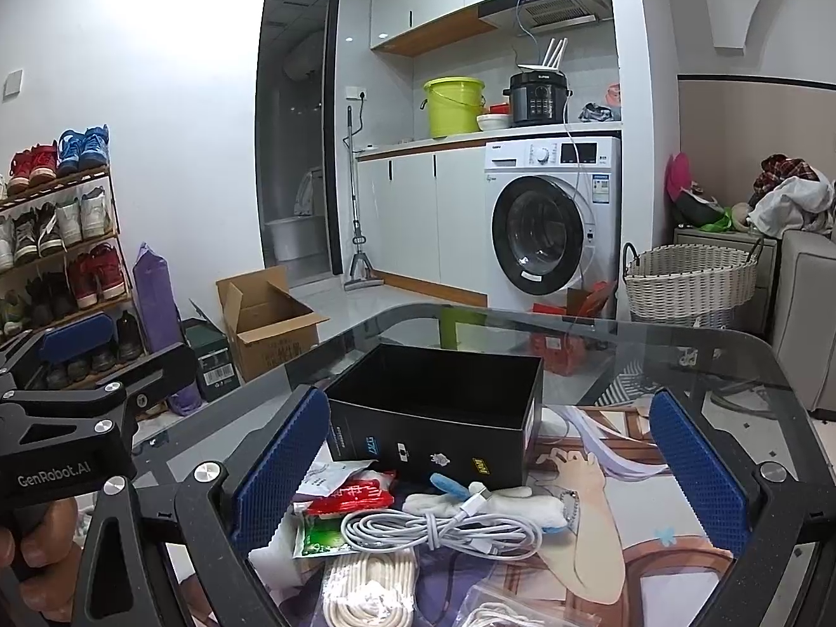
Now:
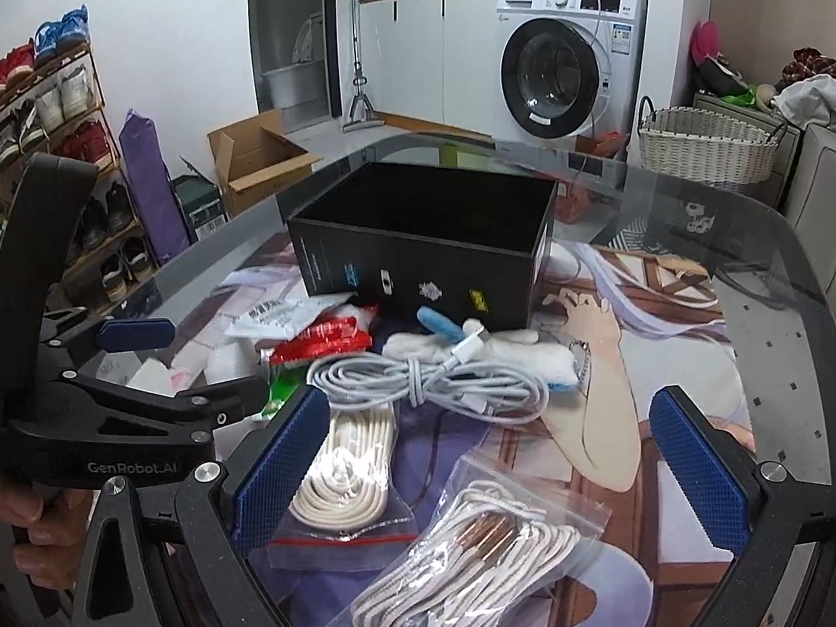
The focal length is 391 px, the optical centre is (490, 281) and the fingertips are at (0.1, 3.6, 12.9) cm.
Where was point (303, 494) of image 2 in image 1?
[342, 615]
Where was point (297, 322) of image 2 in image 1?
[330, 483]
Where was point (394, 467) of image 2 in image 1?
[417, 595]
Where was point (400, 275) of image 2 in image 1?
[414, 447]
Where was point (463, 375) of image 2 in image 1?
[471, 525]
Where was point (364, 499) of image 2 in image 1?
[394, 619]
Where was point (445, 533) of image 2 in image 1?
out of view
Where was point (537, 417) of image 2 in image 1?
[534, 554]
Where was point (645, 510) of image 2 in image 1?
[631, 617]
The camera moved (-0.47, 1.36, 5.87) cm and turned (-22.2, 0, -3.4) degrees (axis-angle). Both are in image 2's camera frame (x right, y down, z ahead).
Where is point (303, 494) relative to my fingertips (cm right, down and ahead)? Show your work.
Same point in image 1: (342, 615)
Lens distortion: too large to triangulate
Depth by eye ≈ 15.3 cm
Right of the camera ≈ -9.1 cm
Down from the camera ≈ 10.4 cm
From the fingertips = (right, down, depth) - fingertips = (-9.1, 10.4, 15.3) - (0.1, 3.6, 12.9) = (-9.2, 6.8, 2.4) cm
Between the fingers? no
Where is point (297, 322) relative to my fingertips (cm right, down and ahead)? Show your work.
Same point in image 1: (330, 483)
Lens distortion: too large to triangulate
Depth by eye ≈ 20.7 cm
Right of the camera ≈ -11.3 cm
Down from the camera ≈ 2.4 cm
From the fingertips = (right, down, depth) - fingertips = (-11.3, 2.4, 20.7) - (0.1, 3.6, 12.9) = (-11.4, -1.2, 7.8) cm
Between the fingers? no
